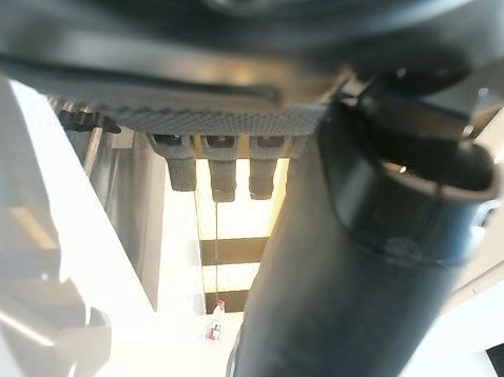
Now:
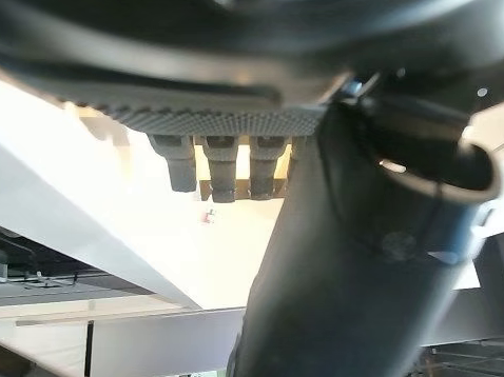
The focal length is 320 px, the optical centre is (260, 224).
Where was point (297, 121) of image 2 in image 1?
on the gripper
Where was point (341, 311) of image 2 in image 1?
on the gripper
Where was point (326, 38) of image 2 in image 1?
on the gripper
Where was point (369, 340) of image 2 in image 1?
on the gripper
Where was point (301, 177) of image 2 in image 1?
on the gripper
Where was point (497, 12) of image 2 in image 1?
on the gripper
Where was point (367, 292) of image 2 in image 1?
on the gripper
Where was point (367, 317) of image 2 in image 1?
on the gripper
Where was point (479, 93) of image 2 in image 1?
on the gripper
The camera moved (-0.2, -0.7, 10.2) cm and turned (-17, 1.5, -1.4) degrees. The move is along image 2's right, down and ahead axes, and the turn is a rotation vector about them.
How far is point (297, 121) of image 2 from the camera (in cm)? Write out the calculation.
In image 1: it moves with the camera, so can't triangulate
Depth ~ 6.5 cm
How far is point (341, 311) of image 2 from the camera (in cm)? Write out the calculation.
In image 1: it moves with the camera, so can't triangulate
Depth ~ 6.1 cm
